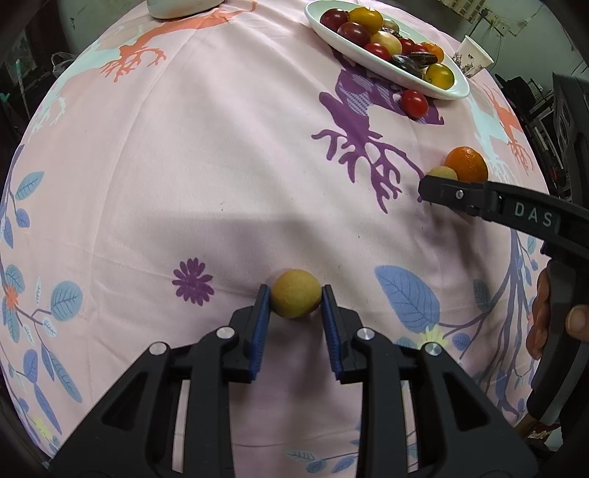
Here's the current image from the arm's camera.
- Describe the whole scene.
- A black gripper holds a small tan, round fruit above a table covered with a pale pink cloth patterned with deer, leaves and flowers. At the top is a white dish of mixed red, yellow and dark tomato-like produce, with a loose red one beside it and an orange citrus fruit nearby. On the right, a hand holds a second black gripper marked "DAS" near the orange fruit.
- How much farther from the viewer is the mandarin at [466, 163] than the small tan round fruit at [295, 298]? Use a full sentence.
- Taking the small tan round fruit at [295, 298] as the reference, the mandarin at [466, 163] is farther away by 4 cm.
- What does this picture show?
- It shows two black grippers working over a pink patterned tablecloth with small round fruits and a dish of colourful produce on it.
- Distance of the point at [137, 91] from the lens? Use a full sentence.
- The distance between the camera and the point at [137, 91] comes out to 14 cm.
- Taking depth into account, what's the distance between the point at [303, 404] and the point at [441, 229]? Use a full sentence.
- A straight line from the point at [303, 404] to the point at [441, 229] would be 17 cm long.
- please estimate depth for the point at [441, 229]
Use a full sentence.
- Relative to the camera, the point at [441, 229] sits at a depth of 16 cm.
